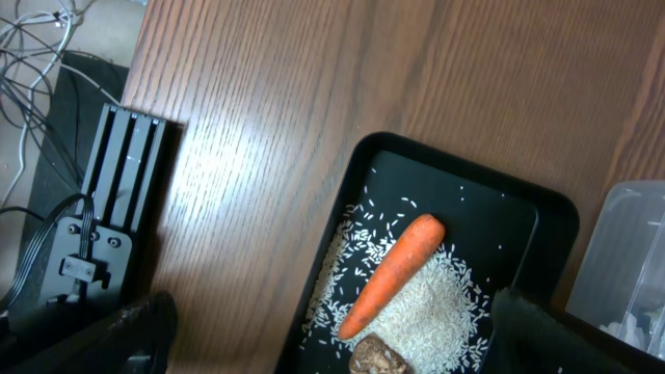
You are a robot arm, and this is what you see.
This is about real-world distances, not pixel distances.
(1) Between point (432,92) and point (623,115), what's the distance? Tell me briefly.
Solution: 169 mm or so.
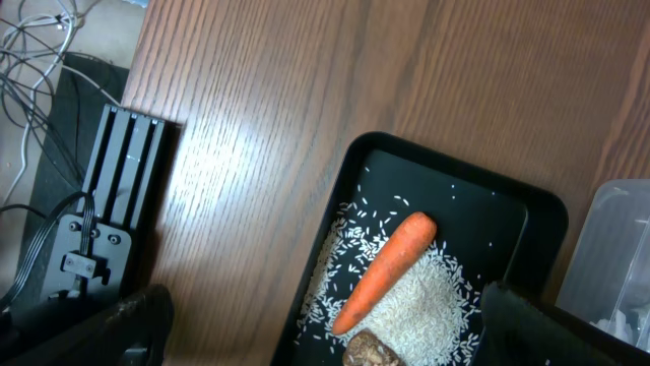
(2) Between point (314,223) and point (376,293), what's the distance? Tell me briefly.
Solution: 84 mm or so.
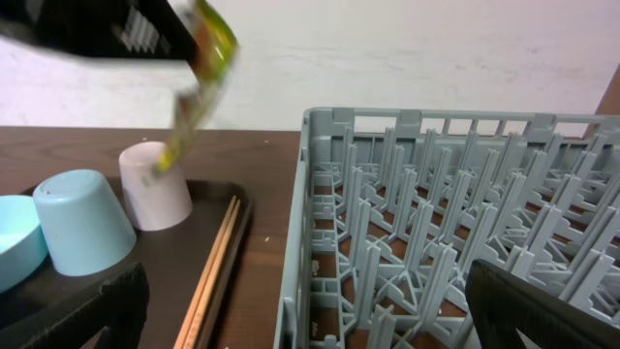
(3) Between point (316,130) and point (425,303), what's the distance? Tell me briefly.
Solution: 279 mm or so.
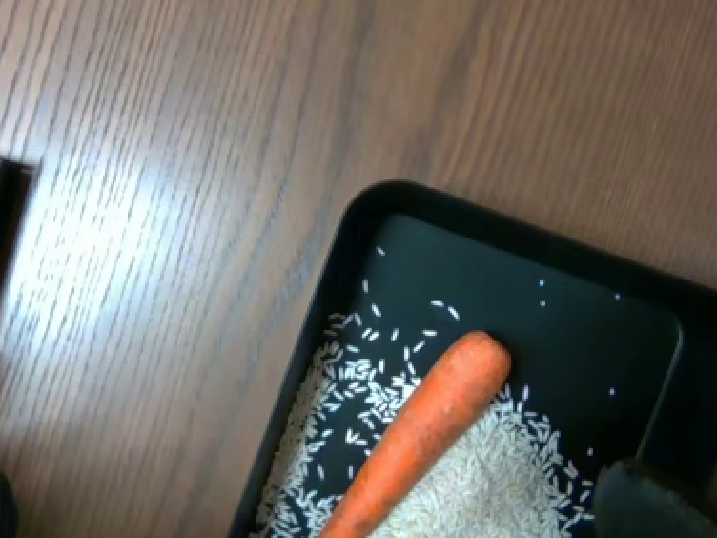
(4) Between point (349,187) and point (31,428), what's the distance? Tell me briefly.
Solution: 204 mm or so.
